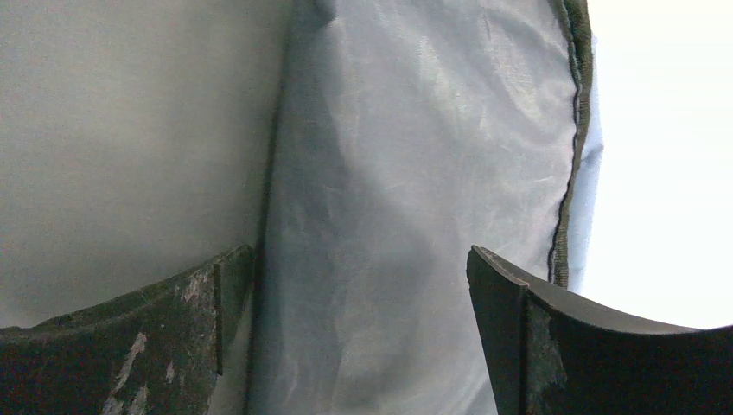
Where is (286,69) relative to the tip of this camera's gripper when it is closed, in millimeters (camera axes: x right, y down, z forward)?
(-29, -73, 1)

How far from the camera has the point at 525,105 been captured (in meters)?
0.201

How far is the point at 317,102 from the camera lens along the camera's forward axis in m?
0.126

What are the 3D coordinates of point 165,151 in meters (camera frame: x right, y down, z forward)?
(-0.068, -0.018, 0.121)

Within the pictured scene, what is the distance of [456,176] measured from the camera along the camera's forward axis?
170 mm

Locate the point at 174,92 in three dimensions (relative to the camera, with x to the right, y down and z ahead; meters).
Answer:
(-0.065, -0.037, 0.122)

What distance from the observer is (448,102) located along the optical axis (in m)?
0.163

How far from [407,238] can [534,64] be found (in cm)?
12.9

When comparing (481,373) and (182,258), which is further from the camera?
(481,373)

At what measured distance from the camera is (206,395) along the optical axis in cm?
10.8

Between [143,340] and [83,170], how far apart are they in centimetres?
5.9

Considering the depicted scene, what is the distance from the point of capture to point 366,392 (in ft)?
0.482

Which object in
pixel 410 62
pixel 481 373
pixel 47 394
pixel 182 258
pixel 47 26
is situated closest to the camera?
pixel 47 394

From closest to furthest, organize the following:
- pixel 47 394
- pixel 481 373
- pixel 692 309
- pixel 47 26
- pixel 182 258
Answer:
pixel 47 394, pixel 47 26, pixel 182 258, pixel 481 373, pixel 692 309

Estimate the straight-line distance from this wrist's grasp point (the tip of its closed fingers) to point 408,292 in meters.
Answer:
0.027

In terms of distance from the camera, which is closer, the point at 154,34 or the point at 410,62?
the point at 154,34

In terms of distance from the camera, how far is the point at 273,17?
0.145m

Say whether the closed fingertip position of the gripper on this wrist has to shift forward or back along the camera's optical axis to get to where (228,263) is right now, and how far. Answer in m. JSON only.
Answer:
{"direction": "back", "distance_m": 0.023}

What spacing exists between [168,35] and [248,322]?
0.102 metres

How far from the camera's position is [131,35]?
113 mm

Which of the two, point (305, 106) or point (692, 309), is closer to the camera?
point (305, 106)

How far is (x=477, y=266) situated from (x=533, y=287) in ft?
0.110

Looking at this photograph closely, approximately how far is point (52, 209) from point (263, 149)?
6.7 cm

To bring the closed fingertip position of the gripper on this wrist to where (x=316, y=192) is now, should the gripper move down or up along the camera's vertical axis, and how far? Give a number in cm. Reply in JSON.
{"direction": "up", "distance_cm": 2.3}

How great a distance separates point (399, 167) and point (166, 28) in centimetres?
9.2

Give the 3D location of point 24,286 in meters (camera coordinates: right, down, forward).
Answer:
(-0.094, 0.022, 0.100)

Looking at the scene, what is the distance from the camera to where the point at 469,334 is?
0.179 m
